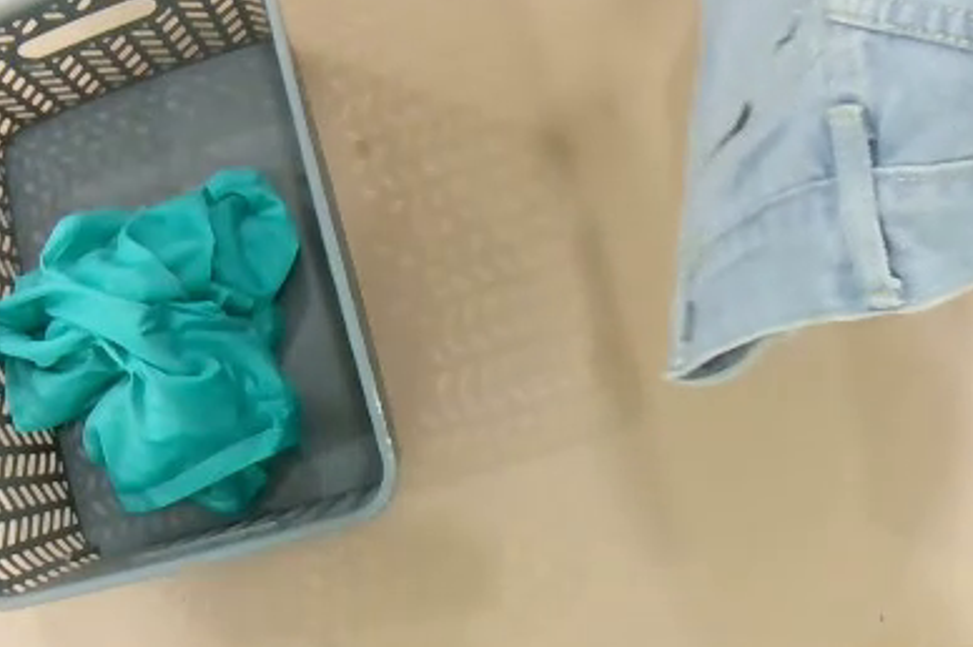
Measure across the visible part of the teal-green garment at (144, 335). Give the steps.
Actual size ≈ 16.1 cm
Opposite edges: (144, 209), (144, 510)
Size in the image = 510 - 209 = 301 px
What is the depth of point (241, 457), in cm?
45.3
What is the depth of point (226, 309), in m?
0.46
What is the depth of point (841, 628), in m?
0.50
